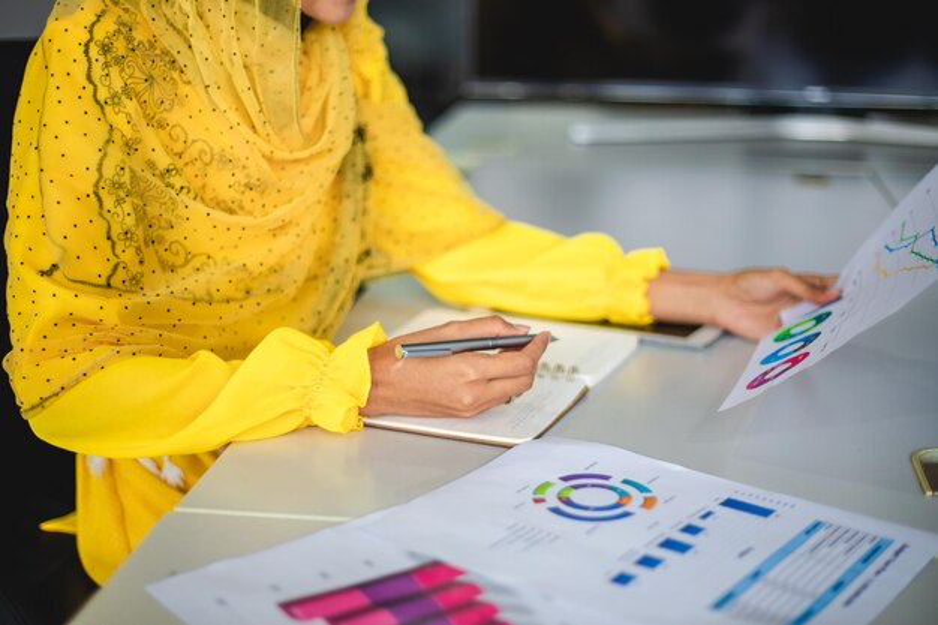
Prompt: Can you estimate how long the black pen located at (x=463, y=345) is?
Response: I'd guess 0.4 ft.

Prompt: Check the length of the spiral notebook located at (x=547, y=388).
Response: Estimated 0.8 ft.

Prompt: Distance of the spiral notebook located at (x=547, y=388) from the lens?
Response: Looks like 5.0 ft.

